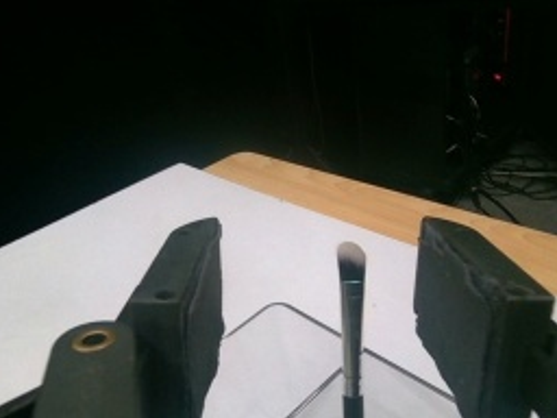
Q: Which has the lower depth value, pixel (421,170) or pixel (512,107)? Tell me briefly.
A: Checking pixel (421,170) against pixel (512,107), the one with less depth is pixel (421,170).
Q: Which has the lower depth value, pixel (22,251) or pixel (166,345)? Tell me briefly.
A: Checking pixel (22,251) against pixel (166,345), the one with less depth is pixel (166,345).
Q: Which has the lower depth value, pixel (270,395) or pixel (157,66)? Tell me briefly.
A: Checking pixel (270,395) against pixel (157,66), the one with less depth is pixel (270,395).
Q: Tell me how far into the scene pixel (492,72) sits, measured from the camera. Tell me briefly.
A: The depth of pixel (492,72) is 187.7 centimetres.
Q: What's the length of the vector from pixel (421,170) to pixel (270,395)? Tell me briefly.
A: Measured point to point, pixel (421,170) and pixel (270,395) are 159.5 centimetres apart.
